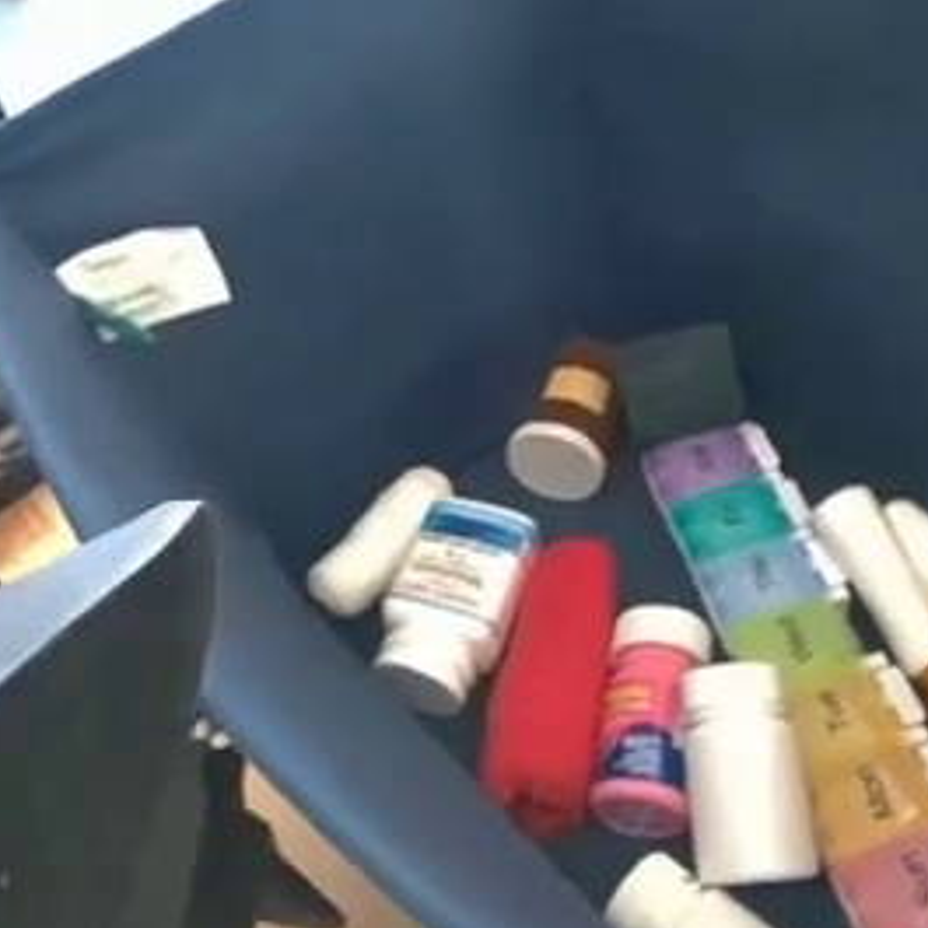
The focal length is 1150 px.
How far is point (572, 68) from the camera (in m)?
0.484
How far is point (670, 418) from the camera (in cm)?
50.4
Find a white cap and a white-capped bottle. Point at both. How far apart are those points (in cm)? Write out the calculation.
White cap: at (558, 464), depth ~ 51.3 cm
White-capped bottle: at (747, 775), depth ~ 37.9 cm
Gap in the image plane ~ 11.0 cm
Depth gap = 51.3 - 37.9 = 13.4 cm
Distance = sqrt(gap in the image plane**2 + depth gap**2) = sqrt(11.0**2 + 13.4**2) = 17.3 cm
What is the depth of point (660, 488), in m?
0.499
